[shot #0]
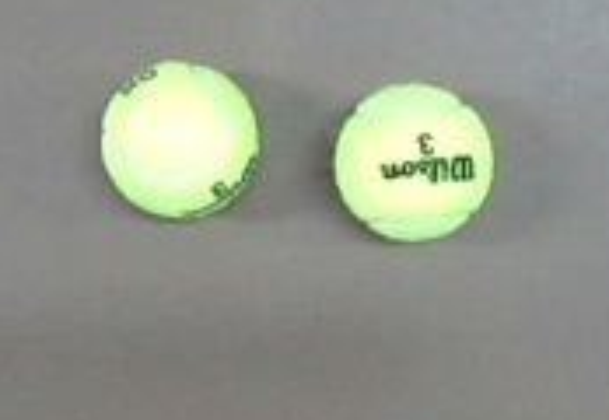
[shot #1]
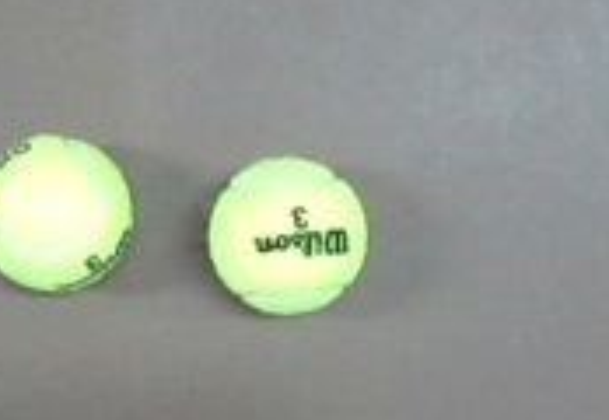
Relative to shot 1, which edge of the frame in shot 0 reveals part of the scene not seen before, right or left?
left

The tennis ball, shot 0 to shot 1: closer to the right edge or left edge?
left edge

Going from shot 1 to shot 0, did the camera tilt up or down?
down

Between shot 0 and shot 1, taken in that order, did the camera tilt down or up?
up

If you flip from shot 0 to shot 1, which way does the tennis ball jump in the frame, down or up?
down

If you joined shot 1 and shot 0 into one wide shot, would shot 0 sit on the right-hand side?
no

